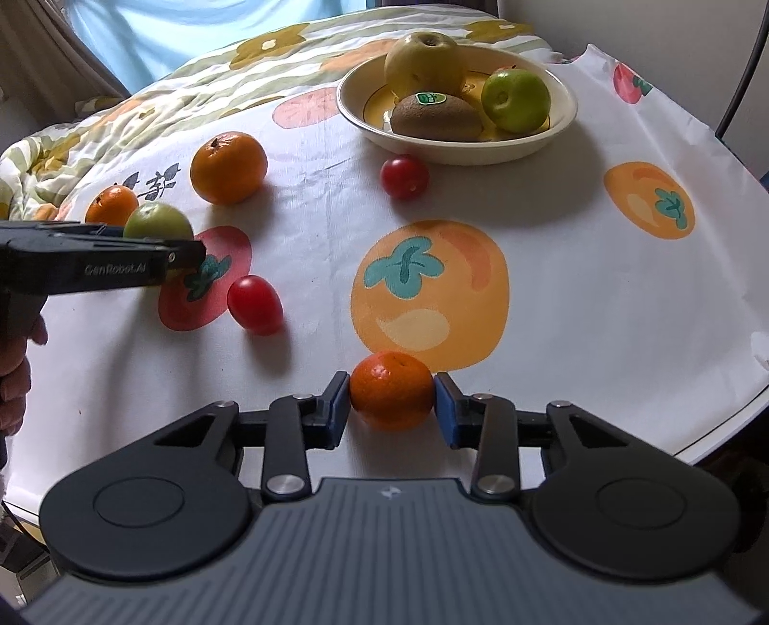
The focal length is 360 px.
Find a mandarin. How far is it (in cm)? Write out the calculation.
Pixel: (390, 387)
Edges: (392, 351), (392, 430)
Apparent size = 430 - 351 = 79 px
Actual size ~ 3.0 cm
Distance = focal length * actual size / apparent size = 360 * 3.0 / 79 = 13.7 cm
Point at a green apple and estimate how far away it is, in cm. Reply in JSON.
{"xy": [514, 96], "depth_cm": 22.0}
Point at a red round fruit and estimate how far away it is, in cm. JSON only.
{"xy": [254, 306], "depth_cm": 17.9}
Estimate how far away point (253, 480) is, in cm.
14.1
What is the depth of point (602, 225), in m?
0.207
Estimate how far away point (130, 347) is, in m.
0.199
